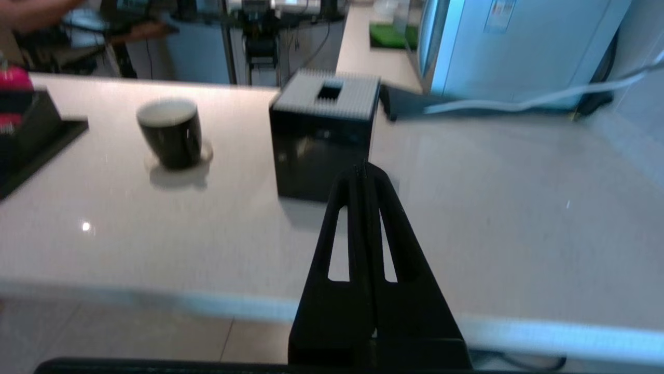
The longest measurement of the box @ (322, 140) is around 19 centimetres.
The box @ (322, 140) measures 13 centimetres across.
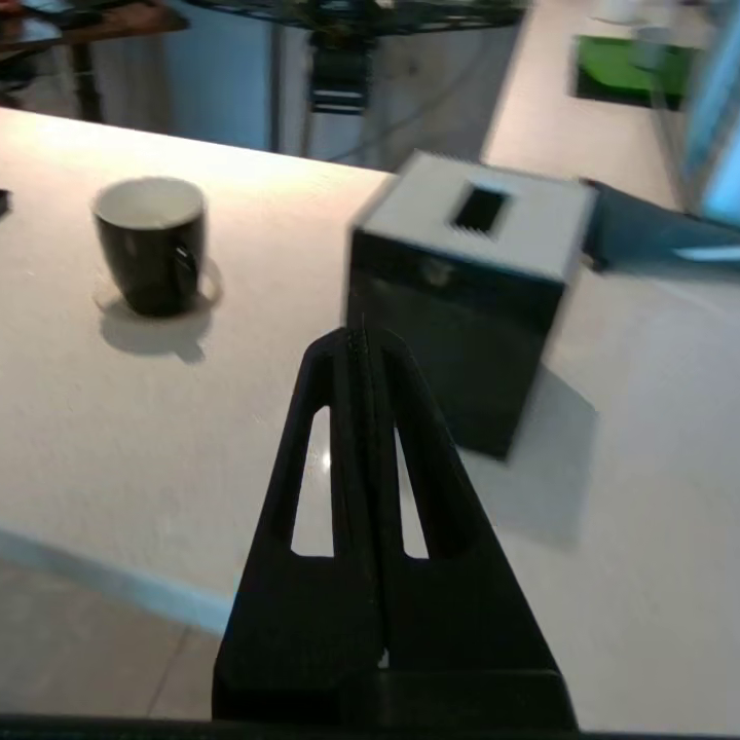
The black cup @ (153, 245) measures 8 centimetres across.
